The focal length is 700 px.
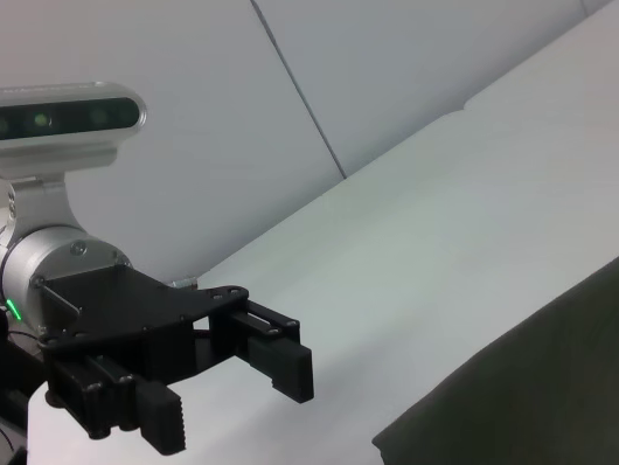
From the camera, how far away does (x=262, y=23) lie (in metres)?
0.80

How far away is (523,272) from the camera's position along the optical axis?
50.8 cm

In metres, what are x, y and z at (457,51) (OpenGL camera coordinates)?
(0.184, 0.226, -0.888)

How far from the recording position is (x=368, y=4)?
0.83 metres

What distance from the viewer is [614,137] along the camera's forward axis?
61.3 cm

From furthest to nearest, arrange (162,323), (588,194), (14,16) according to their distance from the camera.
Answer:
1. (14,16)
2. (588,194)
3. (162,323)

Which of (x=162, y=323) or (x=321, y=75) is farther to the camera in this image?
(x=321, y=75)

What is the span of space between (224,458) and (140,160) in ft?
1.32

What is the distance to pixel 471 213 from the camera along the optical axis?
2.047 feet

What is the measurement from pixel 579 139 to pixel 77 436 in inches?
20.31

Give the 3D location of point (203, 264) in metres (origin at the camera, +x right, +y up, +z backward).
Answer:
(-0.127, -0.039, -0.845)

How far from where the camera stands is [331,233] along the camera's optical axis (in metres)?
0.74

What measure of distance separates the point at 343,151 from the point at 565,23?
1.121 feet

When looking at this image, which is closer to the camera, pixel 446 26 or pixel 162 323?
pixel 162 323

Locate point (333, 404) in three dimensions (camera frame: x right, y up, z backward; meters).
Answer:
(0.016, -0.117, -0.484)

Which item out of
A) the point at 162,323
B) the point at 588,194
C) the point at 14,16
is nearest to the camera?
the point at 162,323

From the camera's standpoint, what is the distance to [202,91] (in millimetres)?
792

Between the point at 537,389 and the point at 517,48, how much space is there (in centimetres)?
64.4

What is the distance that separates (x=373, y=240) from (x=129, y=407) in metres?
0.42

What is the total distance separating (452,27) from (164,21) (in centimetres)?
35.4

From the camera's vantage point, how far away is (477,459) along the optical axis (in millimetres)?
356

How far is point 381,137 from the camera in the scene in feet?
2.90

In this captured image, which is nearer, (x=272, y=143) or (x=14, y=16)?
(x=14, y=16)
